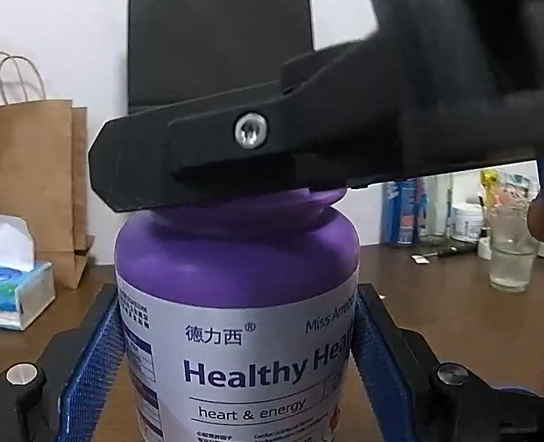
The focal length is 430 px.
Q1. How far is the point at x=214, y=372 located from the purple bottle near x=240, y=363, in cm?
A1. 0.6

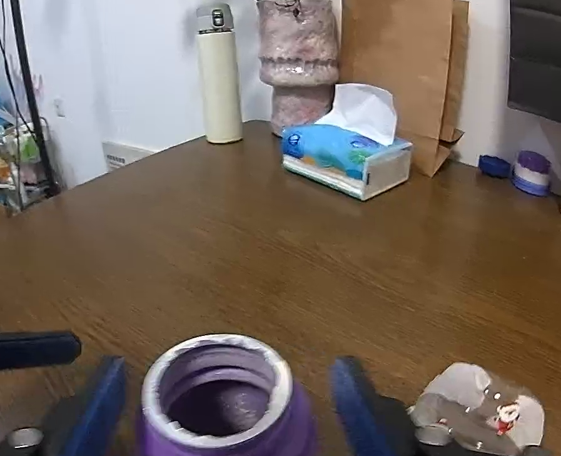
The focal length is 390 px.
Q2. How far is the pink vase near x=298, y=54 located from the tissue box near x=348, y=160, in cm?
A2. 24.0

